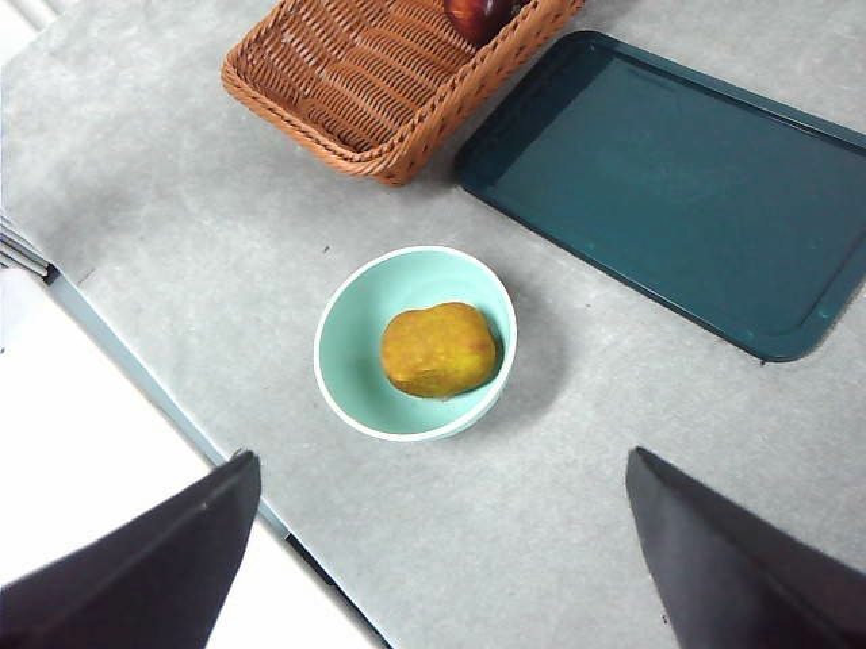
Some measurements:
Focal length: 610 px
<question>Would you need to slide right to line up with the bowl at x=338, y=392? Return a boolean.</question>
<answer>false</answer>
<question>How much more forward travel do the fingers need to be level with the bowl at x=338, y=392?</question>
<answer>21.6 centimetres ahead.</answer>
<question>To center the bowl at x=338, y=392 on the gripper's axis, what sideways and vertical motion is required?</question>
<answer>It's 6.2 centimetres left and 9.7 centimetres down in the gripper's frame.</answer>
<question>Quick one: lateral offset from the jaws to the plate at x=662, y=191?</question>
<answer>Probably 14.4 centimetres right.</answer>
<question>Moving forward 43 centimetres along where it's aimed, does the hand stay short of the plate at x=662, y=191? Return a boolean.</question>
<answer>false</answer>
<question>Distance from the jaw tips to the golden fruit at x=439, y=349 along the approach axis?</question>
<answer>Around 21.6 centimetres forward.</answer>
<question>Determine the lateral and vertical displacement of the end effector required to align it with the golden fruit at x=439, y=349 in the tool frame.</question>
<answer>Go 0.3 centimetres left and 6.9 centimetres down.</answer>
